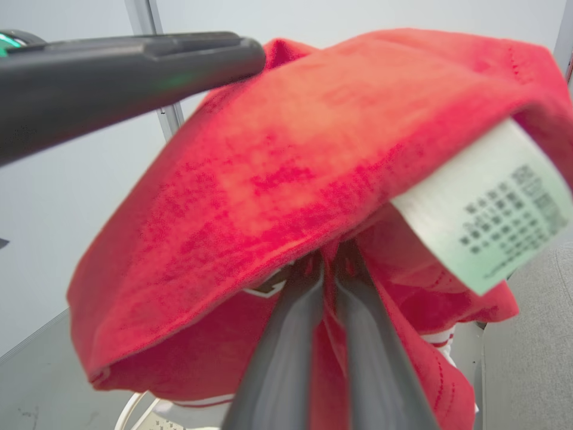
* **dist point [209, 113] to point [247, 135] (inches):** 0.7
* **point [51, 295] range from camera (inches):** 27.1
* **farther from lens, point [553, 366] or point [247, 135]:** point [553, 366]
